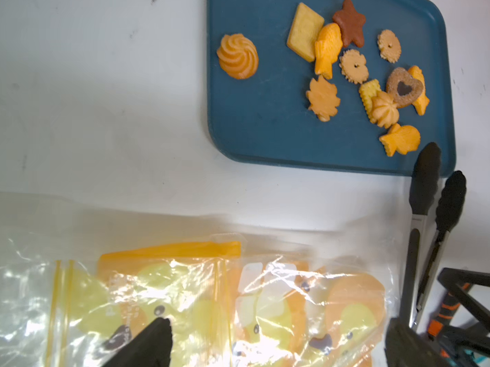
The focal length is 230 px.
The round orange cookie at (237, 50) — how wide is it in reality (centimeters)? 3.8 centimeters
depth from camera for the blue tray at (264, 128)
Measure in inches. 9.5 inches
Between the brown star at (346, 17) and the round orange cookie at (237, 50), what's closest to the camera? the round orange cookie
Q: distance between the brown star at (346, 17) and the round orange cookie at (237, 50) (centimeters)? 15.1 centimeters
